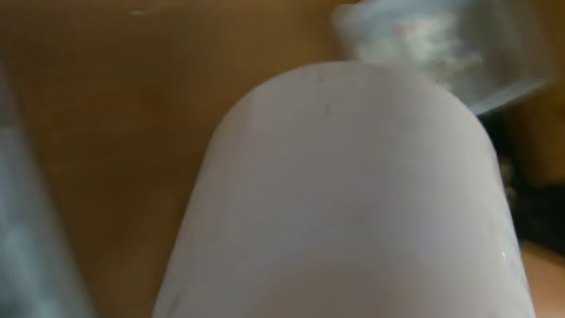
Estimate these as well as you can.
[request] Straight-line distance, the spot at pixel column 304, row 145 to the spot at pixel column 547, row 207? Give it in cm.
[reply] roughly 26.9 cm
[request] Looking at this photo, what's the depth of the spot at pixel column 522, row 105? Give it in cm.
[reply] roughly 83.3 cm
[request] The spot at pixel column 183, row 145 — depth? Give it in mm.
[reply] roughly 390 mm
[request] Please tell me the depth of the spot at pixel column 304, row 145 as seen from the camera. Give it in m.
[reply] roughly 0.082 m
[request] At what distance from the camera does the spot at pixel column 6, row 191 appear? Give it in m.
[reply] roughly 0.269 m
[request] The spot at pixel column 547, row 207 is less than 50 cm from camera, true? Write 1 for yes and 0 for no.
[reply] 1
